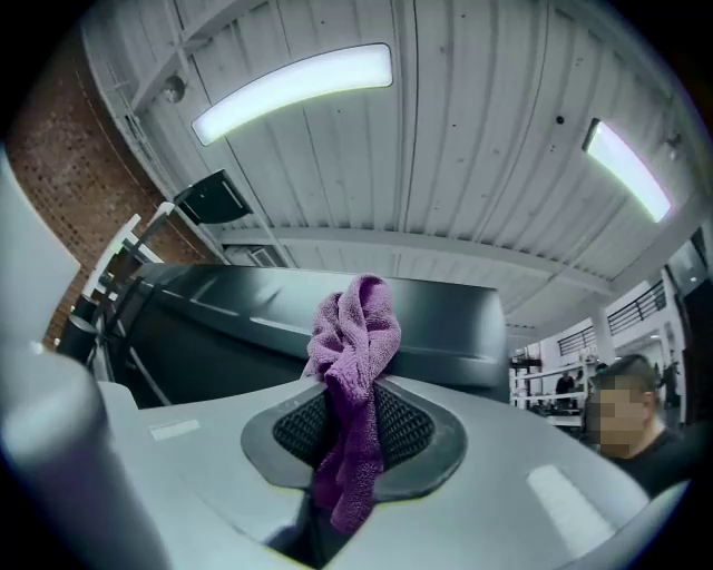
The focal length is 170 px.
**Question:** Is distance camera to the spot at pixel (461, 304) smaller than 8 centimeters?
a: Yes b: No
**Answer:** b: No

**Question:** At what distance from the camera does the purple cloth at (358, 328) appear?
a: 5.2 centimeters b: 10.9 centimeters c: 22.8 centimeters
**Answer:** b: 10.9 centimeters

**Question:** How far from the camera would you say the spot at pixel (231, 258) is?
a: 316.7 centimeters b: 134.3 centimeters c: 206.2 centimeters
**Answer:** c: 206.2 centimeters

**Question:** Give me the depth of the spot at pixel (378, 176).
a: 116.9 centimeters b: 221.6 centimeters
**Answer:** a: 116.9 centimeters

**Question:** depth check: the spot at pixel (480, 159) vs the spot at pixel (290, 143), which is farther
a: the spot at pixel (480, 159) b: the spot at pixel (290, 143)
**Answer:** b: the spot at pixel (290, 143)

